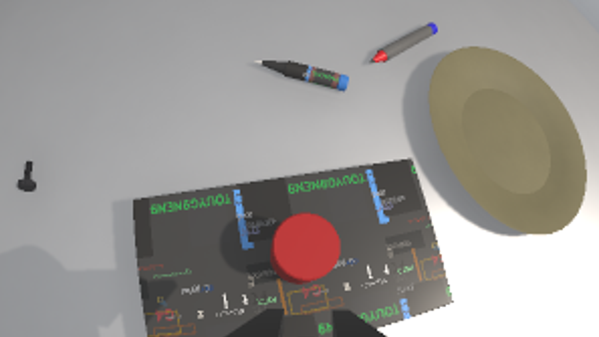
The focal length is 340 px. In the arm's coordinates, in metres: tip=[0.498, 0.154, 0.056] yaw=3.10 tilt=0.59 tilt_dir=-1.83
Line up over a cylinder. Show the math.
Cylinder: at (305, 249)
Spot straight below the gripper: (287, 309)
Error right in the image ≈ 0.006 m
Error up in the image ≈ 0.036 m
Image right, in the arm's axes = (cos(yaw), sin(yaw)) = (cos(3.10), sin(3.10)) = (-0.999, 0.042)
Image up, in the arm's axes = (-sin(yaw), cos(yaw)) = (-0.042, -0.999)
Move = error right × image right + error up × image up = 0.006 × (-0.999, 0.042) + 0.036 × (-0.042, -0.999) = (-0.008, -0.036) m
Goal = tip + move = (0.498, 0.154) + (-0.008, -0.036) = (0.490, 0.118) m
Length of the move = √((-0.008)² + (-0.036)²) = 0.037 m
Already lined up (within 0.02 m)? 0.037 ≥ 0.02, so no
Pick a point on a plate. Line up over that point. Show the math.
Plate: at (509, 140)
Spot straight below the gripper: (287, 309)
Error right in the image ≈ 0.248 m
Error up in the image ≈ 0.171 m
Image right, in the arm's axes = (cos(yaw), sin(yaw)) = (cos(3.10), sin(3.10)) = (-0.999, 0.042)
Image up, in the arm's axes = (-sin(yaw), cos(yaw)) = (-0.042, -0.999)
Move = error right × image right + error up × image up = 0.248 × (-0.999, 0.042) + 0.171 × (-0.042, -0.999) = (-0.255, -0.160) m
Goal = tip + move = (0.498, 0.154) + (-0.255, -0.160) = (0.243, -0.006) m
Length of the move = √((-0.255)² + (-0.160)²) = 0.301 m
Already lined up (within 0.02 m)? 0.301 ≥ 0.02, so no
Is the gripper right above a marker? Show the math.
Marker: at (307, 73)
Spot straight below the gripper: (287, 309)
Error right in the image ≈ 0.014 m
Error up in the image ≈ 0.213 m
Image right, in the arm's axes = (cos(yaw), sin(yaw)) = (cos(3.10), sin(3.10)) = (-0.999, 0.042)
Image up, in the arm's axes = (-sin(yaw), cos(yaw)) = (-0.042, -0.999)
Move = error right × image right + error up × image up = 0.014 × (-0.999, 0.042) + 0.213 × (-0.042, -0.999) = (-0.023, -0.212) m
Goal = tip + move = (0.498, 0.154) + (-0.023, -0.212) = (0.475, -0.058) m
Length of the move = √((-0.023)² + (-0.212)²) = 0.213 m
Lined up (within 0.02 m)? 0.213 ≥ 0.02, so no
